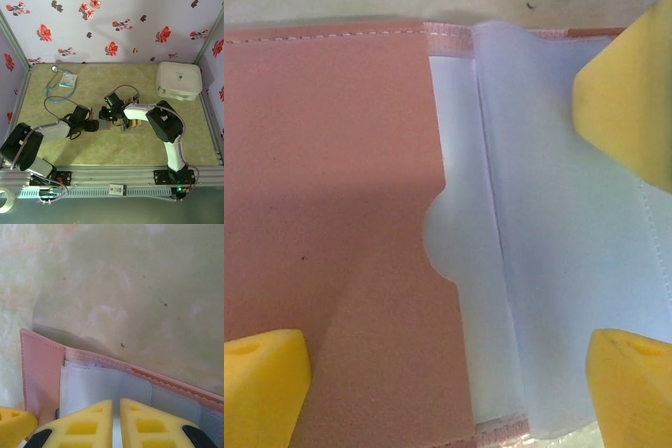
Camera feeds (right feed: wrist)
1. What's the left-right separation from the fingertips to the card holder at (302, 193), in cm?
Left: 3.4 centimetres.
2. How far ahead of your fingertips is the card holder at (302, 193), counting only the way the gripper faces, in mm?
18 millimetres.
